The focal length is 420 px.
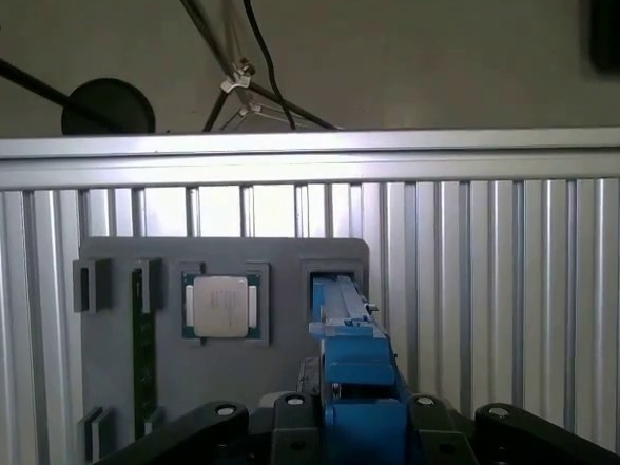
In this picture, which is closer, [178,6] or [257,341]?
[257,341]

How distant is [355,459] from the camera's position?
107mm

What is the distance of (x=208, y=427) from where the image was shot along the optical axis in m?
0.099

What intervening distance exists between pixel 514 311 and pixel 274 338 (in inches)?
6.96

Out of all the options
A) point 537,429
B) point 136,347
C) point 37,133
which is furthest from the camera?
point 37,133

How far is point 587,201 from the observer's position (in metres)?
0.309

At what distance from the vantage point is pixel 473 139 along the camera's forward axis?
1.004 feet

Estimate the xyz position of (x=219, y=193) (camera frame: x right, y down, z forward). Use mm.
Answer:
(-65, -28, 305)

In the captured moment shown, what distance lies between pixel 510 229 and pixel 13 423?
38.6cm

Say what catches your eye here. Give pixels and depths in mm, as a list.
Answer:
- green memory stick (142, 346): 277 mm
- disk (348, 350): 130 mm
- fixture (292, 356): 288 mm

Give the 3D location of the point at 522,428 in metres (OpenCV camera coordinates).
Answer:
(0.052, 0.048, 0.100)

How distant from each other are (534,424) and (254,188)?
0.240 metres

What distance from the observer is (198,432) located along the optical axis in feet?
0.317

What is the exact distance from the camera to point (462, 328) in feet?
0.995

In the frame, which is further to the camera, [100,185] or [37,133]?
[37,133]

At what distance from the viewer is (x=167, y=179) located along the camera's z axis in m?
0.303

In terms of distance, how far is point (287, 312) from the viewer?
28.8 centimetres

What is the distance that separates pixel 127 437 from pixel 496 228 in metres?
0.303
